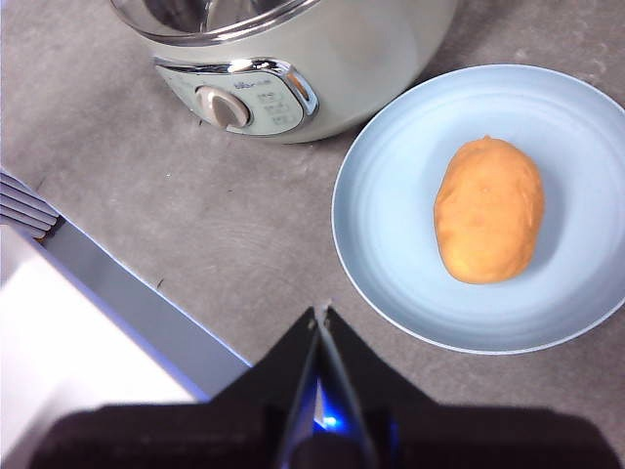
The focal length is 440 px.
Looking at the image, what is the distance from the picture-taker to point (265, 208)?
0.37 m

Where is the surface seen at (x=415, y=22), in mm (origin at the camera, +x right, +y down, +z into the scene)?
(63, -139, 292)

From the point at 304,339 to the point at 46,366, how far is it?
15.44 inches

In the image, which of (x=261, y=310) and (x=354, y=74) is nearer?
(x=354, y=74)

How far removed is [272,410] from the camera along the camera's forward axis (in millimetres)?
65

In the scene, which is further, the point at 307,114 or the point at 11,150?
the point at 11,150

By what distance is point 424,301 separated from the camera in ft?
0.97

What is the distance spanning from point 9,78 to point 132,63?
0.22 meters

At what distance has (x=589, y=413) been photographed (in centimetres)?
24.9

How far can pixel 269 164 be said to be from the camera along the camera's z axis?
386mm

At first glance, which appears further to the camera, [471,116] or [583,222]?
[471,116]

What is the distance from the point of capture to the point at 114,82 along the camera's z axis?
0.50 m

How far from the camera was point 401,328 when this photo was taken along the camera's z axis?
28.0 cm

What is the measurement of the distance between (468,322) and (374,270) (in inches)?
2.77

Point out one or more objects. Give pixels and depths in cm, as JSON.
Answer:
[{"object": "plate", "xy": [391, 225], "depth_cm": 32.2}]

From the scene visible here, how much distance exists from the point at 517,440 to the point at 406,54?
29.5cm

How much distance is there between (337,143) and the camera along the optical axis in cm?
36.7

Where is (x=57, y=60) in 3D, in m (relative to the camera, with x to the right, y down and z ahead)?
(-0.333, -0.219, 0.558)
